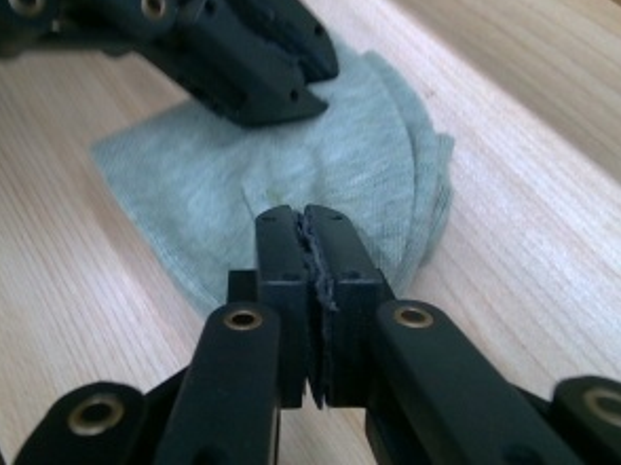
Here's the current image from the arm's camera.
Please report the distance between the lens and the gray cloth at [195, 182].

11.4 cm.

